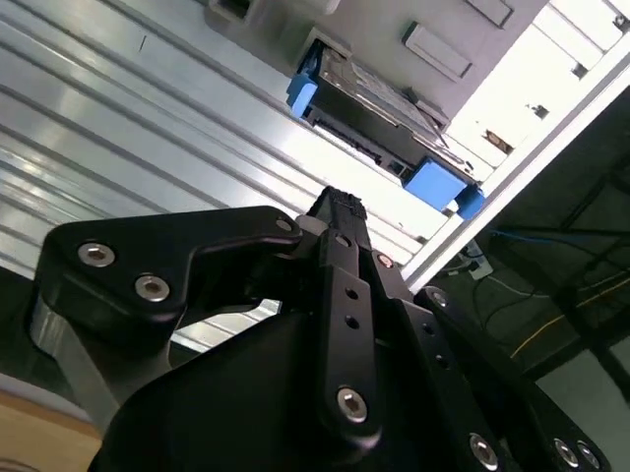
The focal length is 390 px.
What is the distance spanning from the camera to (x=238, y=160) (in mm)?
371

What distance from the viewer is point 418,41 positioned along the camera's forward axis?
0.294 meters

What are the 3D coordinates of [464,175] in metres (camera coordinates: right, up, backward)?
(0.078, 0.030, -0.203)

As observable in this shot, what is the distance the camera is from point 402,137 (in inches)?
7.68

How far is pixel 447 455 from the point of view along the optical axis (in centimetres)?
6.7

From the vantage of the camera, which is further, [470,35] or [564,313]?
[564,313]

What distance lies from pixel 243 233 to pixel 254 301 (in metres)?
0.022

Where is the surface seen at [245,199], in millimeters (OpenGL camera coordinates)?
(-68, 34, -393)

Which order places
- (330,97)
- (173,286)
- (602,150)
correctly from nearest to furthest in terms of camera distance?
(173,286) < (330,97) < (602,150)

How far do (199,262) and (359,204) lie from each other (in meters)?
0.096

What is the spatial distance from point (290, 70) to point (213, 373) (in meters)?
0.298

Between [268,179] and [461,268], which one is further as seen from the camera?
[461,268]

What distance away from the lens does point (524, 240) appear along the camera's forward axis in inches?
51.91

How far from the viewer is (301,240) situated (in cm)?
12.4

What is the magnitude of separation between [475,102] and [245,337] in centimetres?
32.4

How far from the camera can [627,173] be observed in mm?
1198

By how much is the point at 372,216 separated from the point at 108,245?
33.5 cm

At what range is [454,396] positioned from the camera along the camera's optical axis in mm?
78

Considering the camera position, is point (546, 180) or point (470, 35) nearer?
point (470, 35)

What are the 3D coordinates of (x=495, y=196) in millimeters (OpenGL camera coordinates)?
(179, 36, -382)

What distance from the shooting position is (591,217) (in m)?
1.278

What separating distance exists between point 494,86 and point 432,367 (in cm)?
31.3

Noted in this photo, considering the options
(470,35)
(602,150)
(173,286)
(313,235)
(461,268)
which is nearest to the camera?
(173,286)
